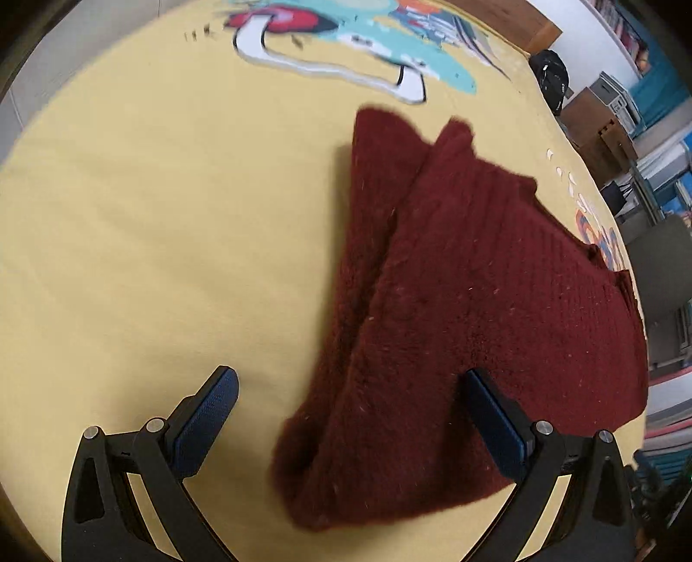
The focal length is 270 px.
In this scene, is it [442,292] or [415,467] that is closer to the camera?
[415,467]

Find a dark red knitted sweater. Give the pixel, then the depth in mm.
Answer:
[475,311], 121 mm

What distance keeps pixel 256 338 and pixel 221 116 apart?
157 millimetres

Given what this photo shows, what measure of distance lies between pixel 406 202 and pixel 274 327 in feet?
0.293

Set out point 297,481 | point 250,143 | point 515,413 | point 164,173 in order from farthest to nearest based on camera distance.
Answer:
point 250,143 > point 164,173 > point 297,481 > point 515,413

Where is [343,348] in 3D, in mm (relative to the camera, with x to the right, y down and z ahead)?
(-3, 24, 111)

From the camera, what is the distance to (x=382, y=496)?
88 mm

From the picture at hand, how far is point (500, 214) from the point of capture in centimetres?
14.8

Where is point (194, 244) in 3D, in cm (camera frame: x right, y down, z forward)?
(-7.7, -2.3, 11.6)

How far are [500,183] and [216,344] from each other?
0.667 ft

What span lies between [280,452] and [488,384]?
0.303ft

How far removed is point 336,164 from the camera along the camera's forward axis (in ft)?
0.521

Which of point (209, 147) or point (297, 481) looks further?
point (209, 147)

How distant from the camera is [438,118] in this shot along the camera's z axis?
0.223 metres

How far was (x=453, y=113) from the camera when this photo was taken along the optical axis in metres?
0.242

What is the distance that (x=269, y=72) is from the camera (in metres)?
0.174

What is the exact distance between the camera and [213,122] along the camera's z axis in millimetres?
140

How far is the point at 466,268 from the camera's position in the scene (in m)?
0.126

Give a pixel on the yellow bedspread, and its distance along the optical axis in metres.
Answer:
(151, 241), 0.108 metres
